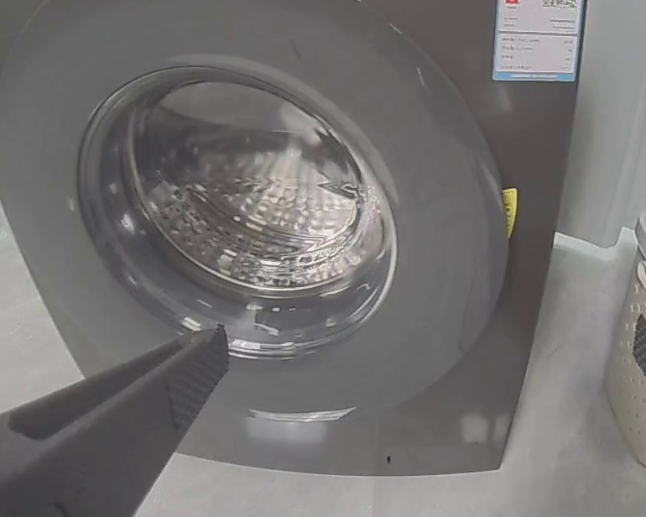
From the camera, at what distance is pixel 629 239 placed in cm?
99.1

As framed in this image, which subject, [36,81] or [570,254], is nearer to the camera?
[36,81]

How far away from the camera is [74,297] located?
0.467m

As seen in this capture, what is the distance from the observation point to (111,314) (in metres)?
0.472

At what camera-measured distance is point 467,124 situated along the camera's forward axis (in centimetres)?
26.3

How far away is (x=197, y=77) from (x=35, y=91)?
147mm

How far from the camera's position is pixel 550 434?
66.0 cm

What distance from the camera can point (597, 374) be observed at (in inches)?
28.44

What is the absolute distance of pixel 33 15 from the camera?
1.024 ft

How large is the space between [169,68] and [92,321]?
0.307 meters

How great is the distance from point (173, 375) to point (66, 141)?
34.5cm

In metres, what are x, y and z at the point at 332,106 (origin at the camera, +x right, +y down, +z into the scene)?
(0.005, -0.103, 0.288)

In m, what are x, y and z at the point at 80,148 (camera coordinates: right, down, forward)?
(-0.218, -0.084, 0.368)

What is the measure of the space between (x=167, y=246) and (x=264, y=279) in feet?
0.399

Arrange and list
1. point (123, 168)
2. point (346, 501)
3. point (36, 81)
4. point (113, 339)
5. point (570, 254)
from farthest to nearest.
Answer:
1. point (570, 254)
2. point (346, 501)
3. point (113, 339)
4. point (123, 168)
5. point (36, 81)

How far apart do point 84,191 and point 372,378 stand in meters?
0.322

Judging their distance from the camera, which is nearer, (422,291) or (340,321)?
(422,291)

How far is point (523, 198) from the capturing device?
1.100ft

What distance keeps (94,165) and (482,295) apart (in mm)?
360

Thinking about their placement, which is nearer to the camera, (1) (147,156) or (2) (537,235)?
(2) (537,235)

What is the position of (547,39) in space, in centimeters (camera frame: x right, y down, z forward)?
(15.7, -14.9, 25.2)

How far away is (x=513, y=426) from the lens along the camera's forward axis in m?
0.687

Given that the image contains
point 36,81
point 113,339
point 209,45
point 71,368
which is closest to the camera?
point 209,45
